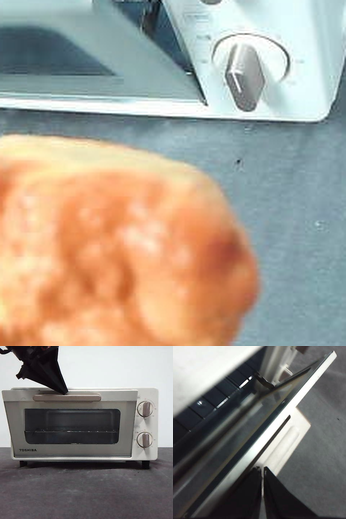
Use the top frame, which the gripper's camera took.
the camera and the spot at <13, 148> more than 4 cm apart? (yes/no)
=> yes
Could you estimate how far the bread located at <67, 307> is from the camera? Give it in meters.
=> 0.078
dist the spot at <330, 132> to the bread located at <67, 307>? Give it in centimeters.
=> 34.4
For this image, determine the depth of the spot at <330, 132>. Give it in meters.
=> 0.406
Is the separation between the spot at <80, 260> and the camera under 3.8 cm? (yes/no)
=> no
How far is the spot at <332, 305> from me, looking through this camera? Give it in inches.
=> 13.9
